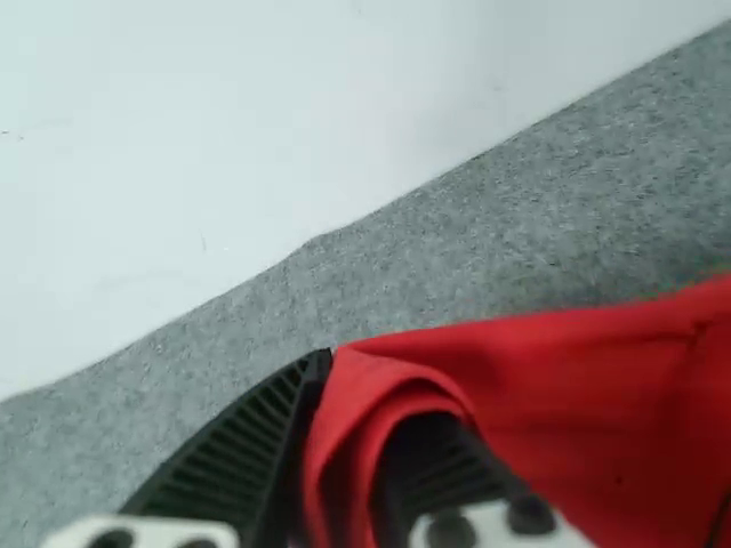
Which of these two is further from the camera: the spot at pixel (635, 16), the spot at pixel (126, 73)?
the spot at pixel (635, 16)
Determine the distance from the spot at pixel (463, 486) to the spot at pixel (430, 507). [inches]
0.3 inches
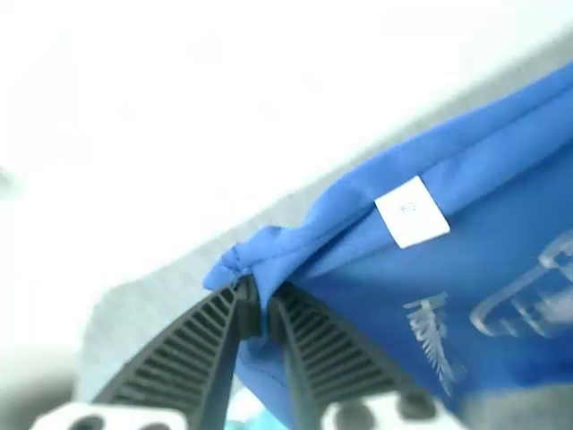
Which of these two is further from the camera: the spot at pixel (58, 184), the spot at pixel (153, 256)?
the spot at pixel (153, 256)
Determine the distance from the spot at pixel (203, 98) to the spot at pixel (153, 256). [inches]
11.0 inches
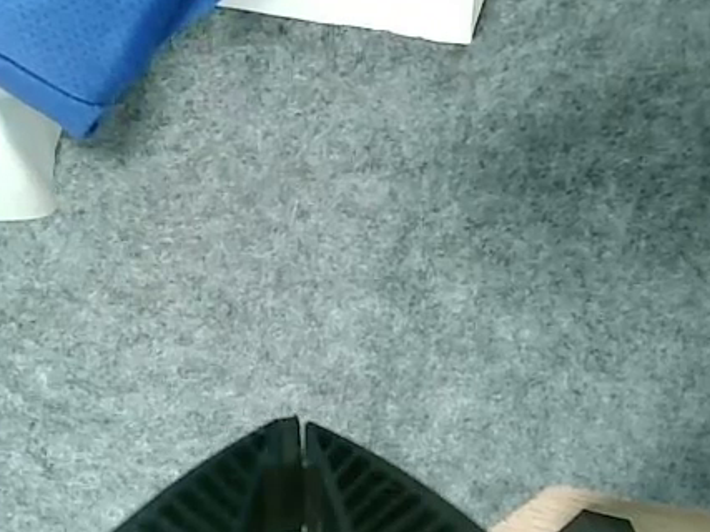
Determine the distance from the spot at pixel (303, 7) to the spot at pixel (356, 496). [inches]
4.9 inches
